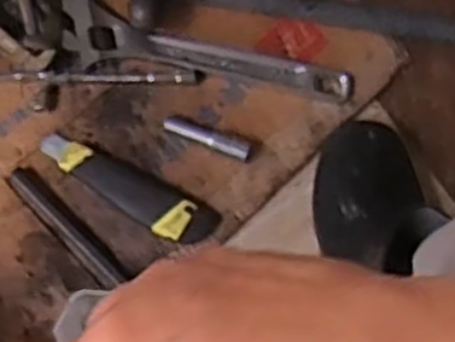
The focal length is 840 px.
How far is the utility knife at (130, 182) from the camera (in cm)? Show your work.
Opposite edges: (43, 138), (209, 236)
True size across the view ≈ 16.8 cm
Size in pixels = √((209 - 43)² + (236 - 138)²) = 193 px
Depth = focal length × true size / size in pixels = 840 × 16.8 / 193 = 73.1 cm
